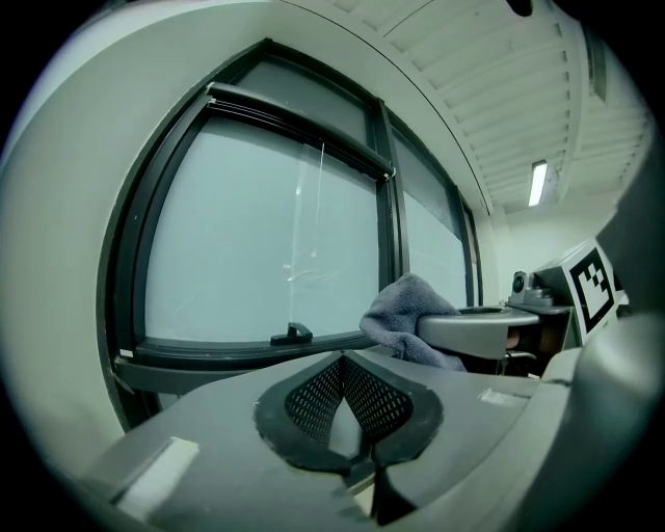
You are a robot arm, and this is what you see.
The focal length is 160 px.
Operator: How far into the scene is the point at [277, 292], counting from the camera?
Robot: approximately 42.1 cm
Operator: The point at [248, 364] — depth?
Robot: approximately 28.5 cm
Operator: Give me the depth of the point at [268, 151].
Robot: approximately 43.6 cm
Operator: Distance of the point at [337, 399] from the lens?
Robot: approximately 9.2 cm
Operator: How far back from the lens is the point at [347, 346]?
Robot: approximately 43.6 cm
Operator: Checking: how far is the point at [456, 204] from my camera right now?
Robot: approximately 158.8 cm
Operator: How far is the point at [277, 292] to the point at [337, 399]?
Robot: approximately 36.7 cm
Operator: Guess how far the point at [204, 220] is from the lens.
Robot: approximately 32.9 cm
